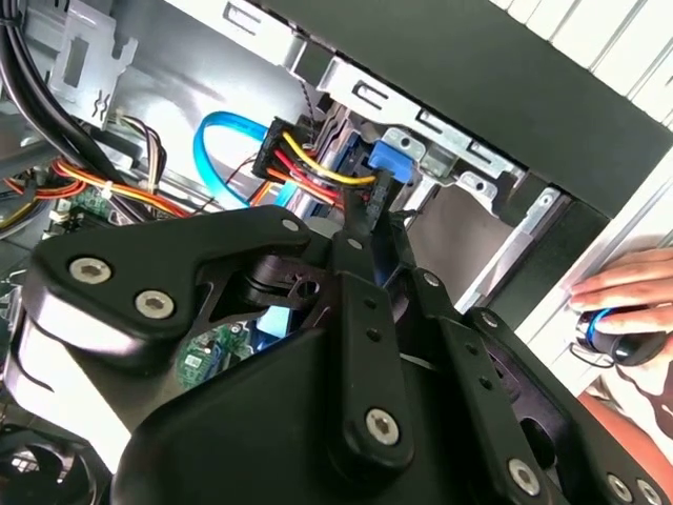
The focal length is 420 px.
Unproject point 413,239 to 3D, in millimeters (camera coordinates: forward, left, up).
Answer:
(315, -59, 8)

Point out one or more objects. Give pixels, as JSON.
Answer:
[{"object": "power plug", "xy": [290, 146]}]

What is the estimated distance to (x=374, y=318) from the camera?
8.9 cm

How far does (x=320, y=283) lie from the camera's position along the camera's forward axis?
0.373ft

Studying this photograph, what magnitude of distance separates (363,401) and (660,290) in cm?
36.6

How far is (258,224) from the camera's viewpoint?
10.5cm

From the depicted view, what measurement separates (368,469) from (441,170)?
0.423ft

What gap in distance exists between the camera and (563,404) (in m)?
0.094

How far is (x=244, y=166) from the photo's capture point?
0.320 meters

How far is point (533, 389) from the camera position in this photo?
10.0 cm

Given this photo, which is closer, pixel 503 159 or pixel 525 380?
pixel 525 380

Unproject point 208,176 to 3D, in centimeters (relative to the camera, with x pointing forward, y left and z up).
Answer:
(16.1, 4.9, 2.9)

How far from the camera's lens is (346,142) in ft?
0.565

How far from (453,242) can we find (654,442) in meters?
0.572

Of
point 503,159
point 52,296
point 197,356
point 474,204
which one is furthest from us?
point 197,356

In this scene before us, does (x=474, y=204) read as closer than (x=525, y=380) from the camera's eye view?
No

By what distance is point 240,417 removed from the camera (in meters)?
0.063

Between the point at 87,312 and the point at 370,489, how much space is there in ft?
0.165
